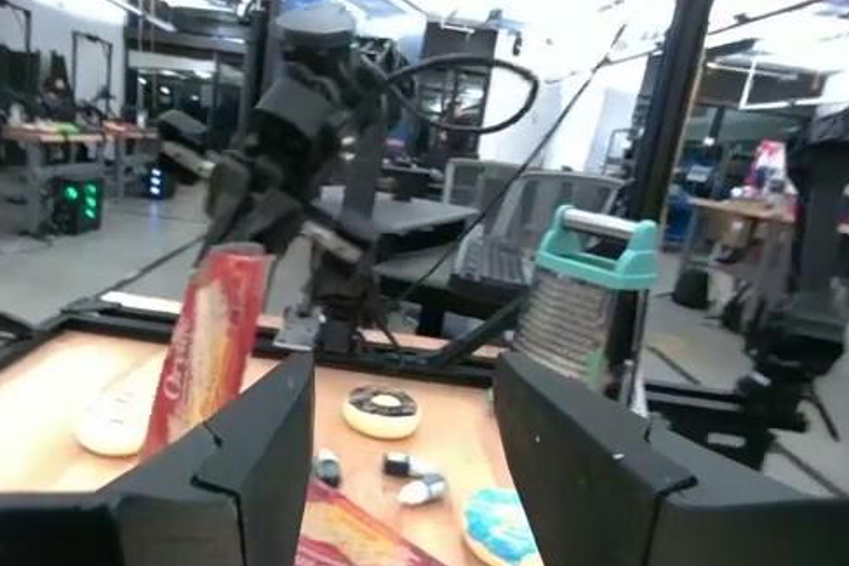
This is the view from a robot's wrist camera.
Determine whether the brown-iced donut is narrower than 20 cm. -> Yes
